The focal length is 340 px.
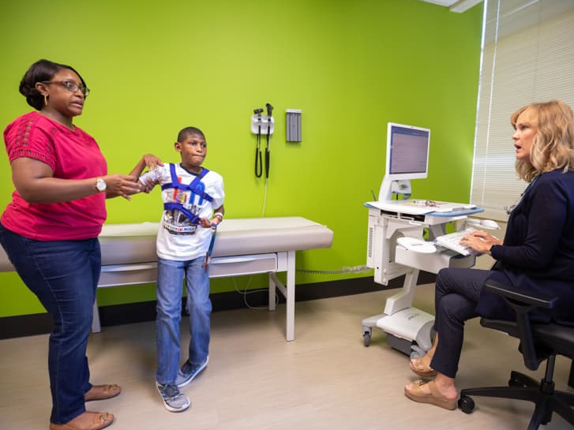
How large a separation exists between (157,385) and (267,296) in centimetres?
119

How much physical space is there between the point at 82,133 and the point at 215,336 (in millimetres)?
1430

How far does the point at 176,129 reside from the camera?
2328 mm

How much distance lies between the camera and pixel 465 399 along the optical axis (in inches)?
57.9

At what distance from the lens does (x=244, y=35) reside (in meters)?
2.39

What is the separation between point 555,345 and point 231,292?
197 cm

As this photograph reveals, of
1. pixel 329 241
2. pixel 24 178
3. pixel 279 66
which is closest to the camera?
pixel 24 178

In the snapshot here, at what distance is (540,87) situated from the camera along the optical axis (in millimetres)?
2594

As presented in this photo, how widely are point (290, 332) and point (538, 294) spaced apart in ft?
4.54

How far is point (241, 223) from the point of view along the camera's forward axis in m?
2.24

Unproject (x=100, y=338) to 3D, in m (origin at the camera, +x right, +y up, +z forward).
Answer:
(-1.17, -0.78, 2.19)

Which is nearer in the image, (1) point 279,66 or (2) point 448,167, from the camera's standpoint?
(1) point 279,66

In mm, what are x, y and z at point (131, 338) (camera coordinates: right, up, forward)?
(-985, -783, 2193)

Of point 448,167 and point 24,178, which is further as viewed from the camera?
point 448,167

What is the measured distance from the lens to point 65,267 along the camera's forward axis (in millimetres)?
1228

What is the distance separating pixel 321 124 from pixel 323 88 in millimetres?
264

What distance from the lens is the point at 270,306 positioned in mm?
2614

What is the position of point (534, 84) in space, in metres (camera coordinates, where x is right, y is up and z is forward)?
(1.93, 1.02, 2.63)

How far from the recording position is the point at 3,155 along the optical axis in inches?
82.1

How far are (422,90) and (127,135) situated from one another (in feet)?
7.77

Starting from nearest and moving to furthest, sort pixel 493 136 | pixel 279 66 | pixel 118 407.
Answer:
pixel 118 407
pixel 279 66
pixel 493 136

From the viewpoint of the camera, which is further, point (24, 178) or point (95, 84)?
point (95, 84)

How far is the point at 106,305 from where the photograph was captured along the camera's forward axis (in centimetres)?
235
